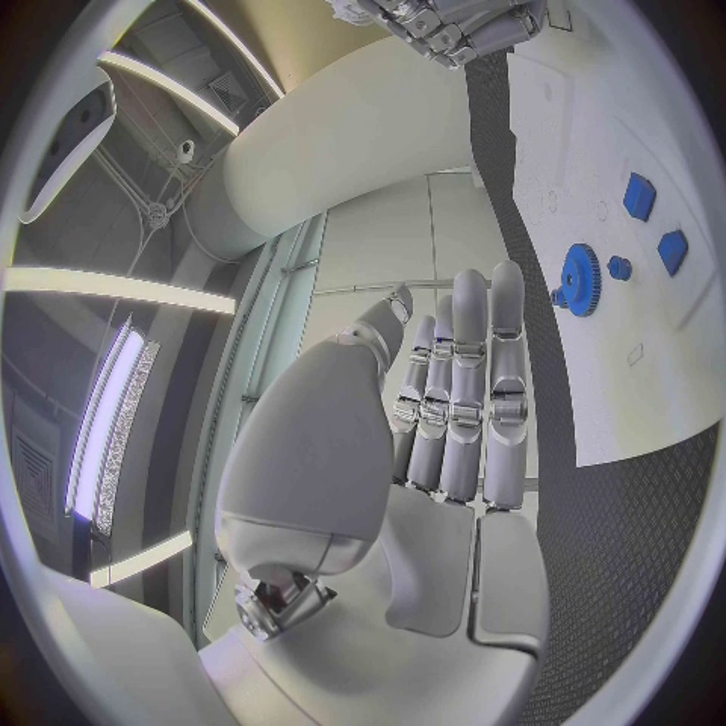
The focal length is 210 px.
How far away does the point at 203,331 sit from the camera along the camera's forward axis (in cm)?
142.9

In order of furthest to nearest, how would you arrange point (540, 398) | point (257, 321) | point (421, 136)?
point (257, 321), point (421, 136), point (540, 398)

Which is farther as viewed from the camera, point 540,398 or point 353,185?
point 353,185

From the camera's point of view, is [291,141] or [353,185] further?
[353,185]

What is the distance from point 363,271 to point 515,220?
1.072m

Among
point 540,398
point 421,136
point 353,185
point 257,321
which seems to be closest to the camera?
point 540,398

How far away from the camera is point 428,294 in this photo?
3.686 feet

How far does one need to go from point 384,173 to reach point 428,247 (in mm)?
475

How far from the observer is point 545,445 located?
0.254 meters

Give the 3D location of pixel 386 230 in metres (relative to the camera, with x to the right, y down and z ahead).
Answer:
(0.138, -0.762, 1.340)

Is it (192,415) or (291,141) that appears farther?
(192,415)

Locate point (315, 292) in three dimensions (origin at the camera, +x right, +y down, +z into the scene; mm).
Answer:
(-360, -401, 1370)

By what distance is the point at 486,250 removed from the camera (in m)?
1.087

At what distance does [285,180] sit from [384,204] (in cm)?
75.6

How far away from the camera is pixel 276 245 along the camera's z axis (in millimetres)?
1940

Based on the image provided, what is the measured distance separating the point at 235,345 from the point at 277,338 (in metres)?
0.413

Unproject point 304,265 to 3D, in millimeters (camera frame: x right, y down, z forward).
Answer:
(-657, -837, 2013)

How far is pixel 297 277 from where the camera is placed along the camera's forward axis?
200.5 centimetres

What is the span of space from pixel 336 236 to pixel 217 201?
0.984 m

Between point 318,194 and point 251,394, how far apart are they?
4.794 feet

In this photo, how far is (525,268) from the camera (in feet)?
1.006

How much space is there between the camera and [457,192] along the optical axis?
1.263 meters

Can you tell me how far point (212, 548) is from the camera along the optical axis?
1.200m
